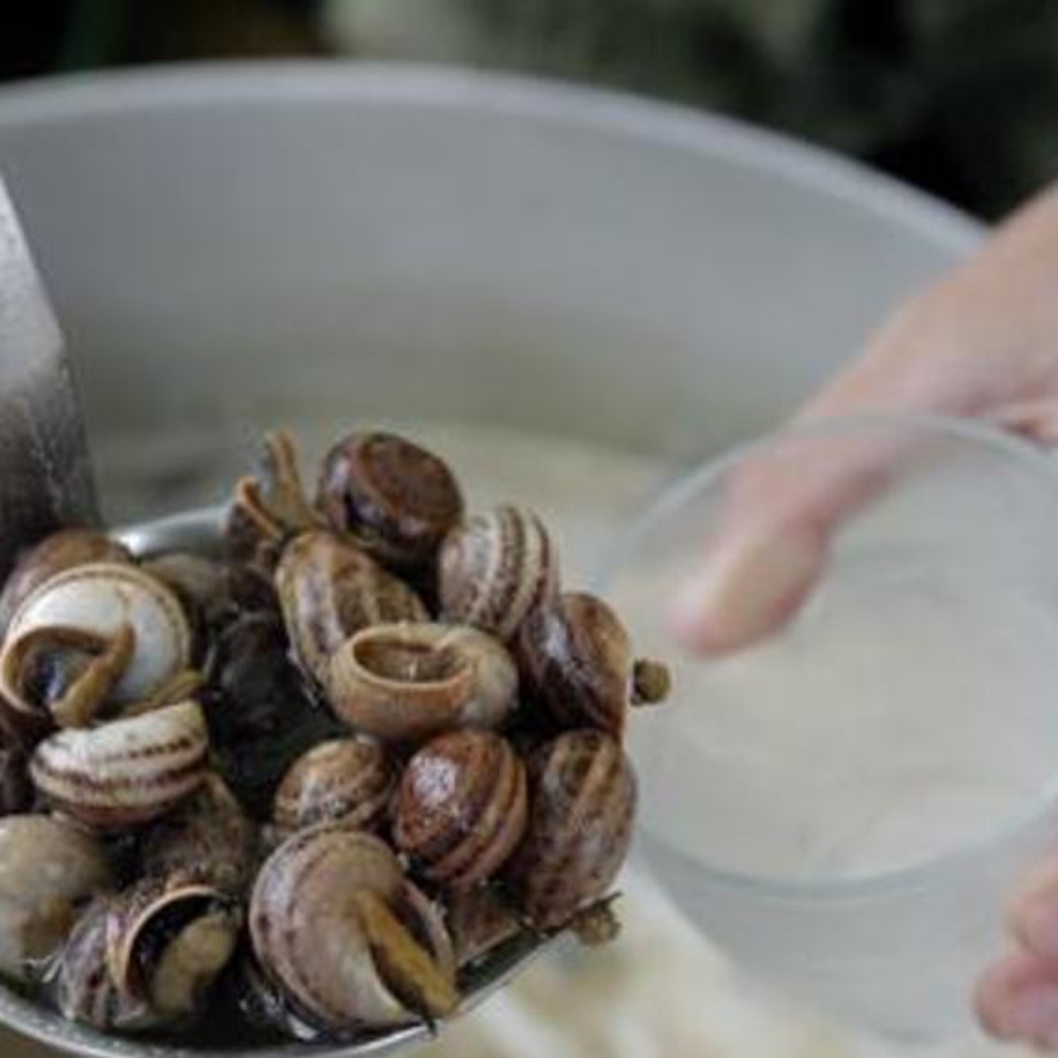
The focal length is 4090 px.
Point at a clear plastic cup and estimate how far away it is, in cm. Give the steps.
Position in the image: (886, 711)
Opposite edges: (802, 995), (973, 425)
Size in the image = sqrt((973 - 802)^2 + (995 - 425)^2) = 595 px
Physical size: about 8.9 cm
Distance = focal length * physical size / size in the image = 4090 * 8.9 / 595 = 61.2 cm
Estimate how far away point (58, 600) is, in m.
0.509
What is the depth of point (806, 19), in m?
0.785
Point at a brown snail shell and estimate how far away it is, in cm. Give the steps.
Position in the image: (349, 932)
Opposite edges: (273, 854), (429, 1018)
Size in the image = sqrt((429 - 273)^2 + (1018 - 854)^2) = 226 px
Physical size: about 2.7 cm
Distance = focal length * physical size / size in the image = 4090 * 2.7 / 226 = 48.9 cm
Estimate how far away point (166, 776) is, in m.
0.500
